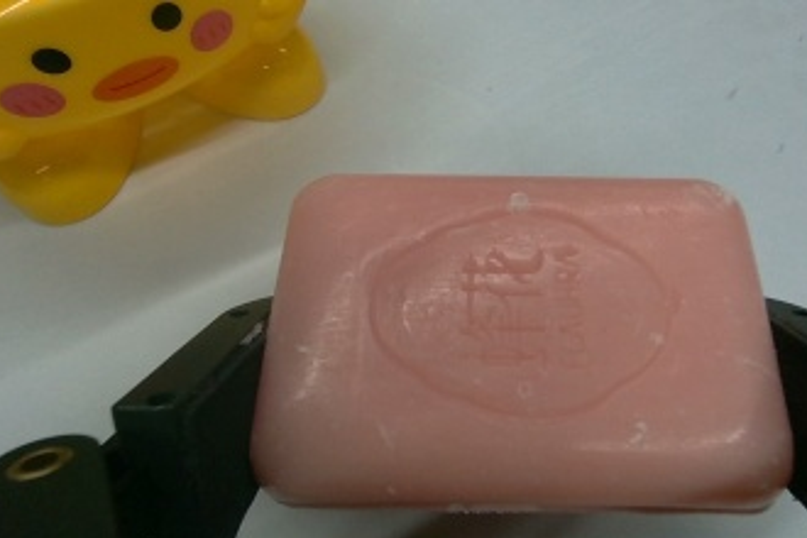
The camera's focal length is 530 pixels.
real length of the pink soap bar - 6.8 centimeters
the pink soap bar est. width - 4.5 centimeters
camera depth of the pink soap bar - 6.8 centimeters
